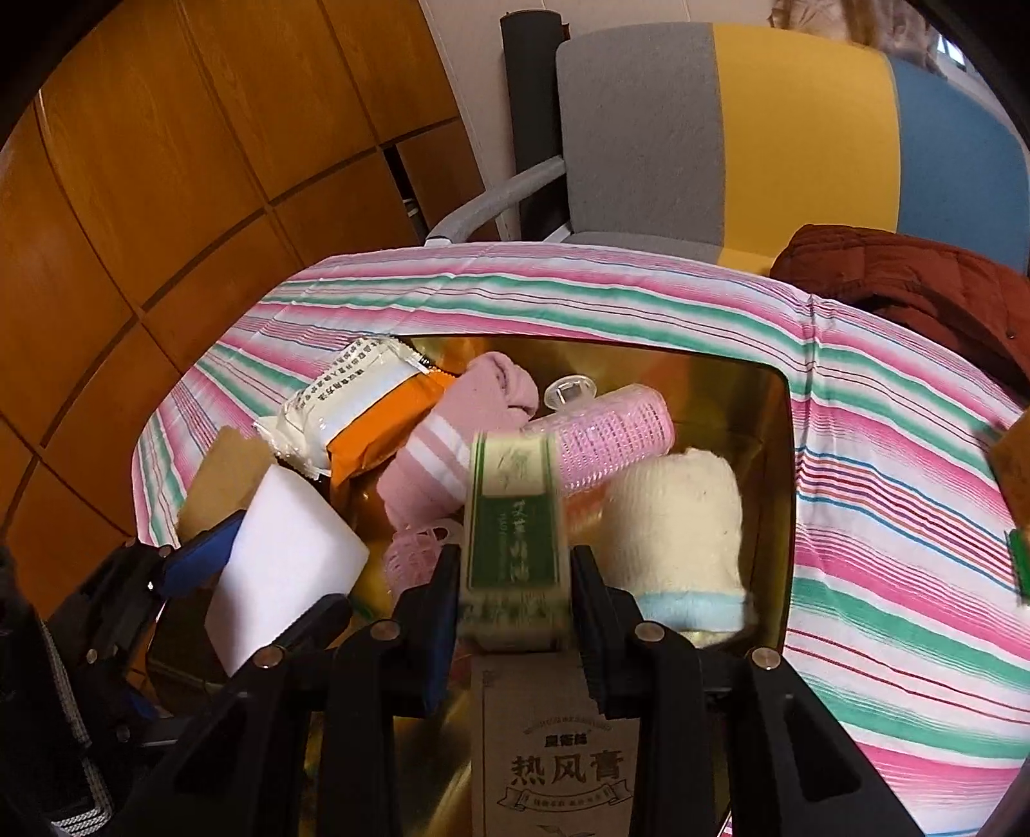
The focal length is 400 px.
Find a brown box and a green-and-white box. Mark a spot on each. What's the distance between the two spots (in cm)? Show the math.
Brown box: pixel (553, 747), depth: about 8.6 cm
Green-and-white box: pixel (515, 534), depth: about 10.6 cm
Offset in the image plane: about 5.9 cm
Depth offset = 10.6 - 8.6 = 2.0 cm
Total distance = sqrt(offset in the image plane^2 + depth offset^2) = sqrt(5.9^2 + 2.0^2) = 6.2 cm
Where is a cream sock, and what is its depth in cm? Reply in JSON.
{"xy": [676, 522], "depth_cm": 12.4}
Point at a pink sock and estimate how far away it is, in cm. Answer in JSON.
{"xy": [450, 438], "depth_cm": 18.2}
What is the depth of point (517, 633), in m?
0.095
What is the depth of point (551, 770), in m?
0.081
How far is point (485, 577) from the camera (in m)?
0.101
